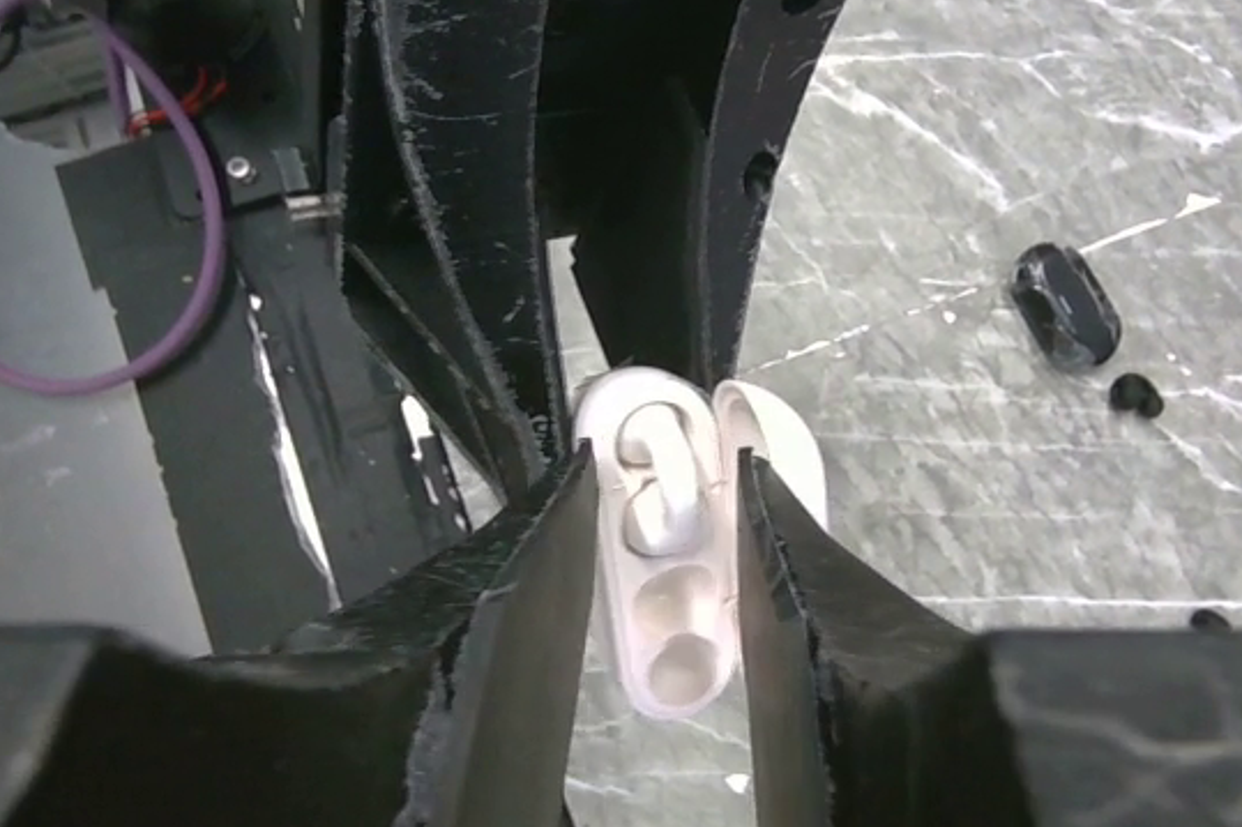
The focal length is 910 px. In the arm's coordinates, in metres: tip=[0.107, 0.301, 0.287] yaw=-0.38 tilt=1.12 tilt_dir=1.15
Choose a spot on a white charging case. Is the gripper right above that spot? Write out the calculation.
White charging case: at (673, 611)
Going straight down, the gripper lands at: (659, 480)
Gap right in the image: about 0.003 m
Gap up in the image: about -0.021 m
Image right, in the arm's axes = (cos(yaw), sin(yaw)) = (cos(-0.38), sin(-0.38)) = (0.929, -0.371)
Image up, in the arm's axes = (-sin(yaw), cos(yaw)) = (0.371, 0.929)
Move = gap right * image right + gap up * image up = 0.003 * (0.929, -0.371) + (-0.021) * (0.371, 0.929) = (-0.005, -0.021) m
New position = tip + move = (0.107, 0.301) + (-0.005, -0.021) = (0.102, 0.280) m
Length of the move = sqrt((-0.005)^2 + (-0.021)^2) = 0.022 m
Lined up (within 0.02 m)? 0.022 >= 0.02, so no
